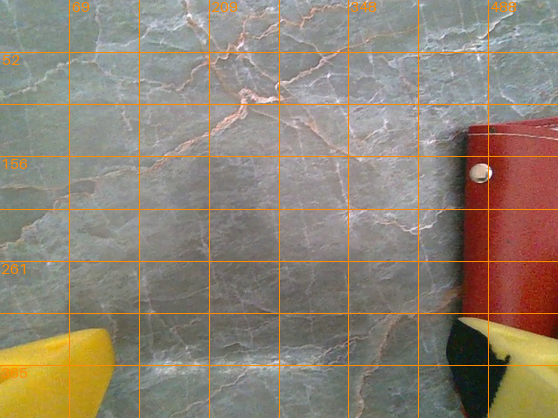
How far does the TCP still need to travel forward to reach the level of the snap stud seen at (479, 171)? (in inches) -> That'd be 1.6 inches.
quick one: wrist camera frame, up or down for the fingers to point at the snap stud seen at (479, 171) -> Nudge it up.
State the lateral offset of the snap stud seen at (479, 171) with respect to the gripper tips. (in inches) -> From here, 2.6 inches to the right.
